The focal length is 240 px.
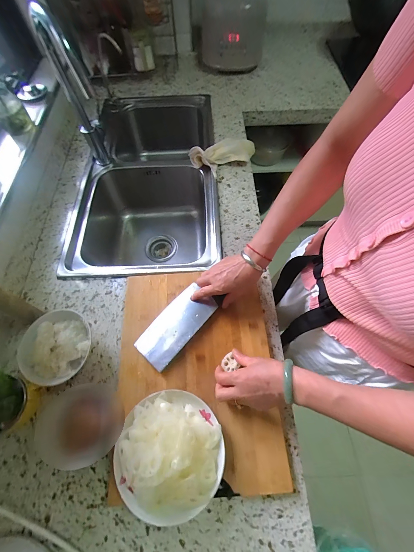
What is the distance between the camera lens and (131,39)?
816 millimetres

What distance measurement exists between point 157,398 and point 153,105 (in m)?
0.968

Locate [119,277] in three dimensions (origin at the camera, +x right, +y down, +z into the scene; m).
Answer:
(-0.209, 0.003, 0.563)

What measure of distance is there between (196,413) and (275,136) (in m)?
1.165

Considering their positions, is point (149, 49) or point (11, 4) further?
point (149, 49)

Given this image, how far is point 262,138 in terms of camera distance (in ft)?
3.564

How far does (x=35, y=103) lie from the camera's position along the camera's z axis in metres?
0.676

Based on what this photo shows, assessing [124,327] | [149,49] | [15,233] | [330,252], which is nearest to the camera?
[330,252]

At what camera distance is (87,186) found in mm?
717

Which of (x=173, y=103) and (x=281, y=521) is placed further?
(x=173, y=103)

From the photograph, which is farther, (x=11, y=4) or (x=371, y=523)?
(x=371, y=523)

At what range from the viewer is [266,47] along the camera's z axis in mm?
967

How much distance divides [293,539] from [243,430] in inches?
6.48

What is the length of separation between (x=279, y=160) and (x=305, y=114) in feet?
0.892

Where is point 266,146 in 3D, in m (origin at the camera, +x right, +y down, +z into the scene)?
(0.275, -0.604, 1.095)

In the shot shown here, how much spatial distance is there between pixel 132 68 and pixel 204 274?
0.910 metres

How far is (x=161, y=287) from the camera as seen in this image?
520 mm

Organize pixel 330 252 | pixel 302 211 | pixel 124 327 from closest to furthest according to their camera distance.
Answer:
pixel 330 252, pixel 302 211, pixel 124 327

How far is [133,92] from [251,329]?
994mm

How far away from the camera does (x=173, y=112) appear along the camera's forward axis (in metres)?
0.888

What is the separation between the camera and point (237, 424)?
0.408 m

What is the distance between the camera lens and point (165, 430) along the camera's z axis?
354 mm

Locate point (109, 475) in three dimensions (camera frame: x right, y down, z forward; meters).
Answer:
(-0.167, 0.338, 0.400)
